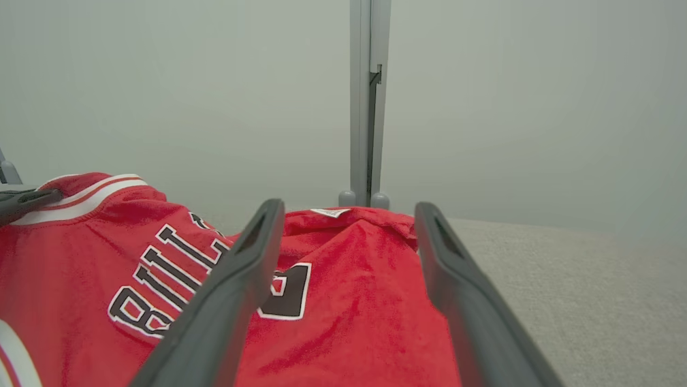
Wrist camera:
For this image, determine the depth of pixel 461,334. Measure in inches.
2.7
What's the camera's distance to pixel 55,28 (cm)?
69.3
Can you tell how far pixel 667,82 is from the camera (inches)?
19.8
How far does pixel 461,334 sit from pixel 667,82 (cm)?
69.5
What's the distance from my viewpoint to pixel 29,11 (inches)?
27.0
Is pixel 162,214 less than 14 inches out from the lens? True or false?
True
